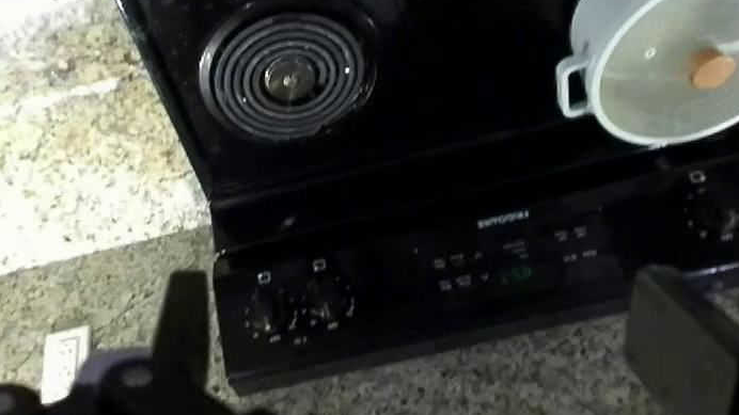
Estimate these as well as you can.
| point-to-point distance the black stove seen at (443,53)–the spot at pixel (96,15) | 41.8 centimeters. |
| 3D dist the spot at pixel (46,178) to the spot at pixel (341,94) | 42.4 centimeters. |
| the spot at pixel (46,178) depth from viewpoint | 104.1 centimeters. |
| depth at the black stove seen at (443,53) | 98.1 centimeters. |
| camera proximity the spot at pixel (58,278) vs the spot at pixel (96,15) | The spot at pixel (96,15). |
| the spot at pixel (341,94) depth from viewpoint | 99.2 centimeters. |
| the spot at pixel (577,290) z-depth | 92.7 centimeters. |
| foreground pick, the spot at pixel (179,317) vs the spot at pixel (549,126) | The spot at pixel (179,317). |
